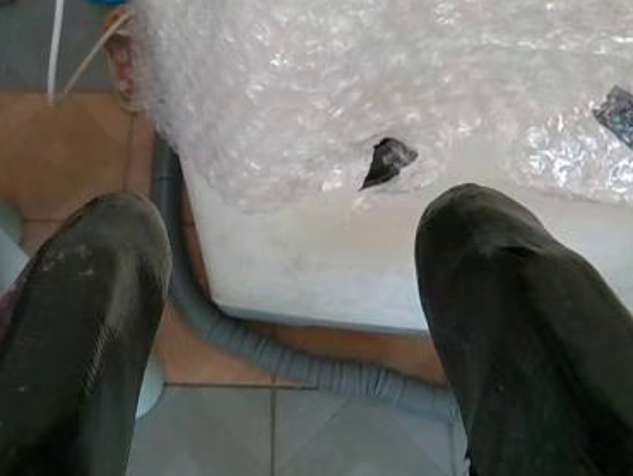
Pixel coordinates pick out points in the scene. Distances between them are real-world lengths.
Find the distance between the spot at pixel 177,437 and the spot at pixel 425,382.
28.2 centimetres

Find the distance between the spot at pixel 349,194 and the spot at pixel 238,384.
52.1 centimetres

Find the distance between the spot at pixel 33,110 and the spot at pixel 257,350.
42.9 centimetres

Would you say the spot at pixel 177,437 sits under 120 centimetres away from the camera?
yes

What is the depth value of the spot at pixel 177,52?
27.1 centimetres

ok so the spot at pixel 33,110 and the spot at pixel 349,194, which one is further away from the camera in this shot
the spot at pixel 33,110

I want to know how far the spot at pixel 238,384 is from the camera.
80.2 centimetres

